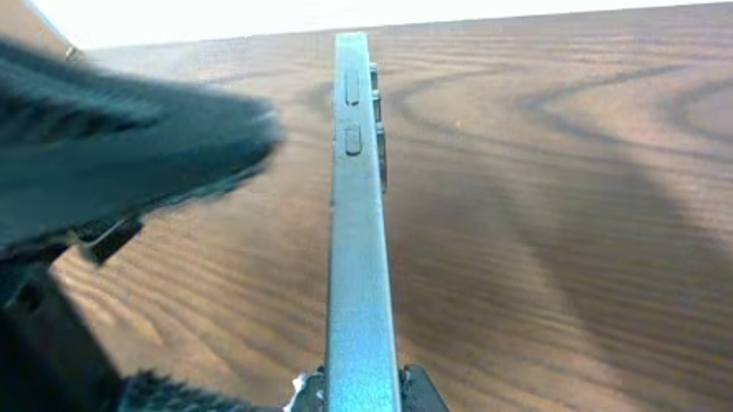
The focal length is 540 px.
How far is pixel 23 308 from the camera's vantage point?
0.123 metres

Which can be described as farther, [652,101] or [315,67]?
[315,67]

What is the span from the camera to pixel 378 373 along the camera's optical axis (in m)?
0.076

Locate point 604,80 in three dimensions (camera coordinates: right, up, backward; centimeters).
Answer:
(16.5, 8.7, -37.9)

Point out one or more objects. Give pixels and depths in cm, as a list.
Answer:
- phone [354,262]: 9.2 cm

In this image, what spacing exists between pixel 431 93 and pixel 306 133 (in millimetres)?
110

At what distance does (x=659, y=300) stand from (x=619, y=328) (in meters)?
0.025

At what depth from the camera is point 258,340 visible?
35.6cm

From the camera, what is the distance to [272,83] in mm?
531

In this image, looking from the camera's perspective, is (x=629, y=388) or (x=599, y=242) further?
(x=599, y=242)

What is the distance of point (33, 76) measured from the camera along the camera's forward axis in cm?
7.8

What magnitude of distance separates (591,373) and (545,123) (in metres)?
0.177

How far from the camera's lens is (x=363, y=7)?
0.508 metres

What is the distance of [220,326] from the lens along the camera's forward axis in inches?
14.77

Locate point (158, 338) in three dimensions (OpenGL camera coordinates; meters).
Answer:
(-0.155, -0.098, -0.391)

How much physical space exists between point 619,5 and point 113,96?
431mm

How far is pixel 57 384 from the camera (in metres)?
0.130
